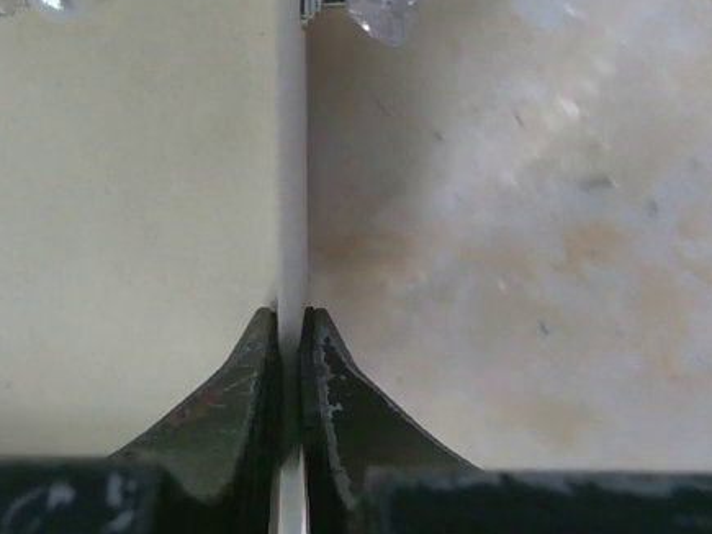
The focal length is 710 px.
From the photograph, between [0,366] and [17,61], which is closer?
[17,61]

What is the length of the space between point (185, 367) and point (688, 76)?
12.2 centimetres

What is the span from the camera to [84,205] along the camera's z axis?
14.6 cm

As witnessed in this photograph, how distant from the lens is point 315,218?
0.511 feet

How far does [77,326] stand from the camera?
0.158 metres

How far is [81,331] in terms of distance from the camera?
158 mm

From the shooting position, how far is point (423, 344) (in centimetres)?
17.0

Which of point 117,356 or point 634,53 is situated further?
point 117,356

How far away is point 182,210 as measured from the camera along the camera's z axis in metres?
0.146

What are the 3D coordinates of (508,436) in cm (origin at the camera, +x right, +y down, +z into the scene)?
(3.8, 4.2, 18.2)

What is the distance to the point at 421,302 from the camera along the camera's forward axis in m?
0.165

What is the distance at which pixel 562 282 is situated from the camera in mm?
161

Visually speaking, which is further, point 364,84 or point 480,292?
point 480,292

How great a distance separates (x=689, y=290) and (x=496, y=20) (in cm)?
7.5

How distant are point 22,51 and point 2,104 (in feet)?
0.039

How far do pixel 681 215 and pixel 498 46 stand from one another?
5.4cm

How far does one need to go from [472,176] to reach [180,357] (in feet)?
0.251

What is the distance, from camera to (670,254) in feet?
0.513

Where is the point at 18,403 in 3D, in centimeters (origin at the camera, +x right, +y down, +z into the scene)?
(-8.1, 3.3, 16.7)

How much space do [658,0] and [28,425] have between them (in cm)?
16.6

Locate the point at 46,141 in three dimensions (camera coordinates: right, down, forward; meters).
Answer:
(-0.064, -0.026, 0.141)
